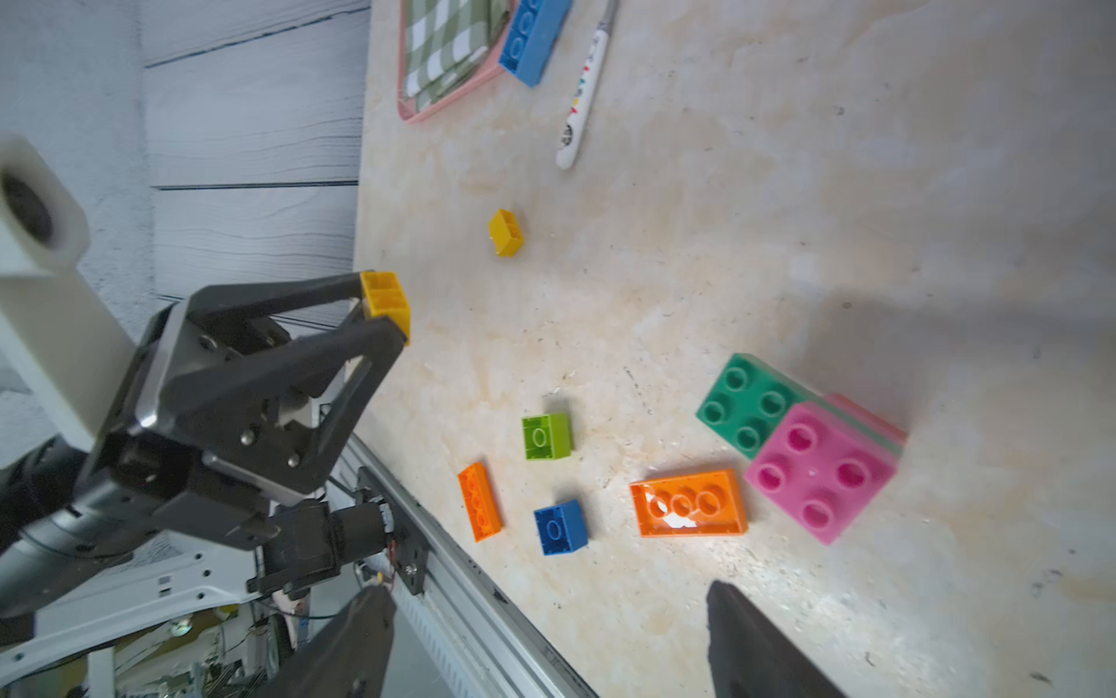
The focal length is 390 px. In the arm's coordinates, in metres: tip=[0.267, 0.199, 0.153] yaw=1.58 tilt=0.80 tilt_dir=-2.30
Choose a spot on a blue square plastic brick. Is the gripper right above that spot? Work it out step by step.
Blue square plastic brick: at (560, 522)
Where the gripper would land: (710, 484)
Error right in the image ≈ -0.095 m
Error up in the image ≈ -0.036 m
Image right, in the arm's axes = (cos(yaw), sin(yaw)) = (cos(1.58), sin(1.58)) = (-0.009, 1.000)
Image up, in the arm's axes = (-sin(yaw), cos(yaw)) = (-1.000, -0.009)
Move = error right × image right + error up × image up = -0.095 × (-0.009, 1.000) + (-0.036) × (-1.000, -0.009) = (0.037, -0.095) m
New position = tip + move = (0.267, 0.199) + (0.037, -0.095) = (0.304, 0.104) m
Distance to move = √(0.037² + (-0.095)²) = 0.102 m
Lined up (within 0.02 m)? 0.102 ≥ 0.02, so no
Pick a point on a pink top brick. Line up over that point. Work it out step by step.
Pink top brick: at (819, 469)
Where the gripper would land: (710, 484)
Error right in the image ≈ 0.049 m
Error up in the image ≈ 0.021 m
Image right, in the arm's axes = (cos(yaw), sin(yaw)) = (cos(1.58), sin(1.58)) = (-0.009, 1.000)
Image up, in the arm's axes = (-sin(yaw), cos(yaw)) = (-1.000, -0.009)
Move = error right × image right + error up × image up = 0.049 × (-0.009, 1.000) + 0.021 × (-1.000, -0.009) = (-0.021, 0.049) m
New position = tip + move = (0.267, 0.199) + (-0.021, 0.049) = (0.246, 0.248) m
Distance to move = √((-0.021)² + 0.049²) = 0.053 m
Lined up before the move (within 0.02 m)? 0.053 ≥ 0.02, so no
